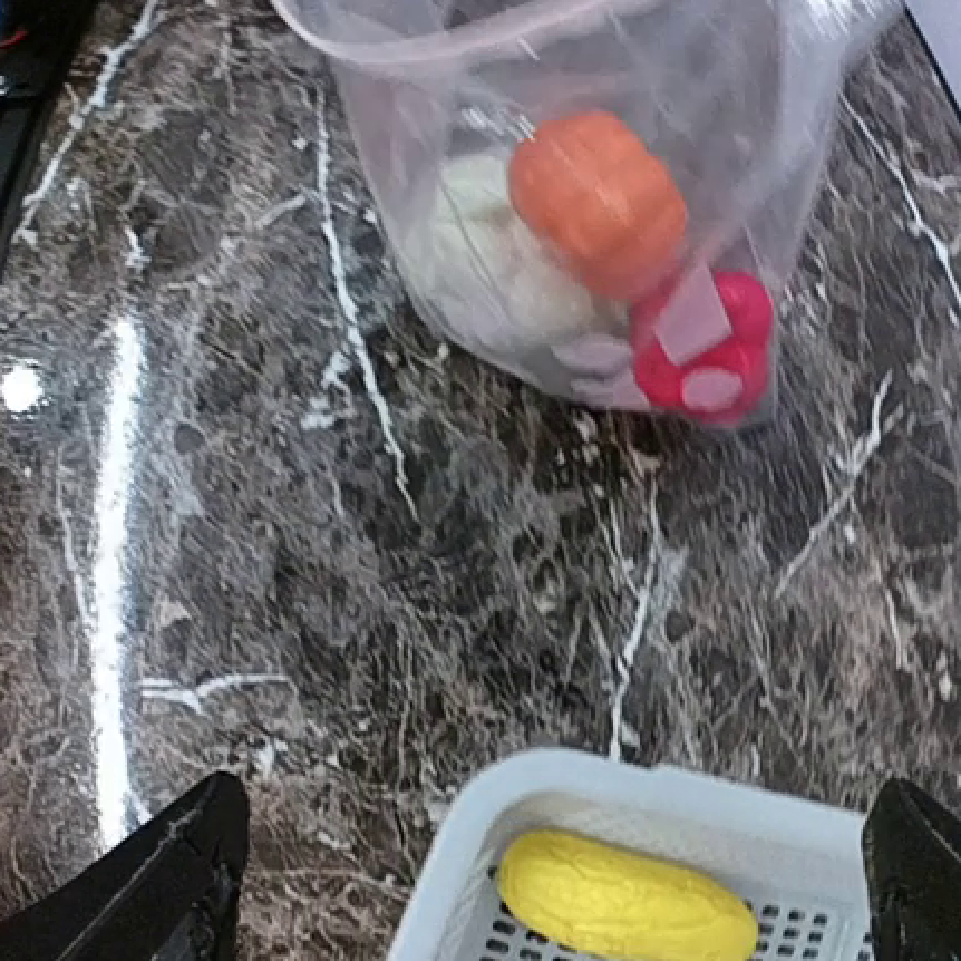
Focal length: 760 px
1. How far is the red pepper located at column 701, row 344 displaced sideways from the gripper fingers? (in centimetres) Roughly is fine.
From here, 6 cm to the right.
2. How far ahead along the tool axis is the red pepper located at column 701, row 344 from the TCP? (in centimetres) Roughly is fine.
The red pepper located at column 701, row 344: 24 cm.
